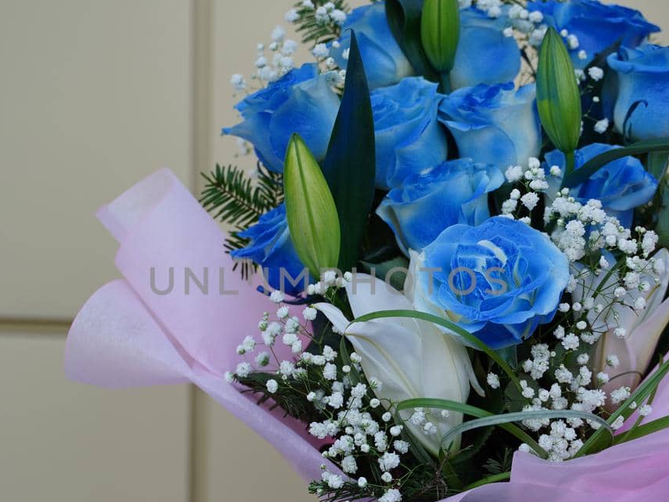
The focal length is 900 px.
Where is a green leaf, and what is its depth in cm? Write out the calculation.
Position in the image: (352, 159)
Endpoints: (350, 268), (354, 35)
Apparent size = √((354 − 350)² + (268 − 35)²) = 233 px
True size ≈ 9.4 cm
Depth = focal length × true size ÷ apparent size = 900 × 9.4 ÷ 233 = 36.3 cm
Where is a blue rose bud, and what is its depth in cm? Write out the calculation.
Position in the image: (492, 279)
Endpoints: (409, 275), (567, 283)
Apparent size = √((567 − 409)² + (283 − 275)²) = 158 px
True size ≈ 5.9 cm
Depth = focal length × true size ÷ apparent size = 900 × 5.9 ÷ 158 = 33.6 cm
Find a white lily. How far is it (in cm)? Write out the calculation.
Position in the image: (406, 355)
Endpoints: (347, 287), (462, 418)
Apparent size = √((462 − 347)² + (418 − 287)²) = 174 px
True size ≈ 7.0 cm
Depth = focal length × true size ÷ apparent size = 900 × 7.0 ÷ 174 = 36.2 cm
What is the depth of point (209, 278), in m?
0.437
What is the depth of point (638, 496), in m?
0.373
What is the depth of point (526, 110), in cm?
38.4
